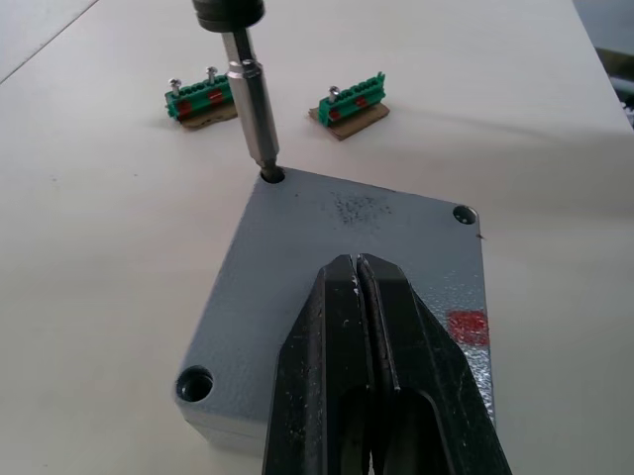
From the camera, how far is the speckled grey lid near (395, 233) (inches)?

The camera is 4.5 in from the speckled grey lid near (395, 233).

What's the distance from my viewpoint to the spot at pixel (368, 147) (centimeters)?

Its depth is about 23.1 cm.

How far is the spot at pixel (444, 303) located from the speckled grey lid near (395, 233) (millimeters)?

They're about 25 mm apart.

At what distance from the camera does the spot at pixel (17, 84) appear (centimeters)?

It's roughly 23.2 cm from the lens.

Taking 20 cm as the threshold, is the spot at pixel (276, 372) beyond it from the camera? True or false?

false

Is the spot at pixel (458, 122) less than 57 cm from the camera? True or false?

true

